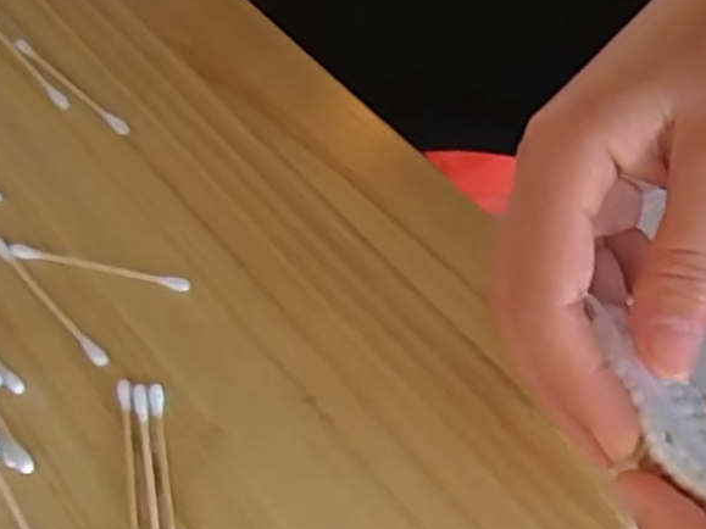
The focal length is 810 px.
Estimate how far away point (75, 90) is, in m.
0.342
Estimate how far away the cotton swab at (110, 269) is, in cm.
30.9
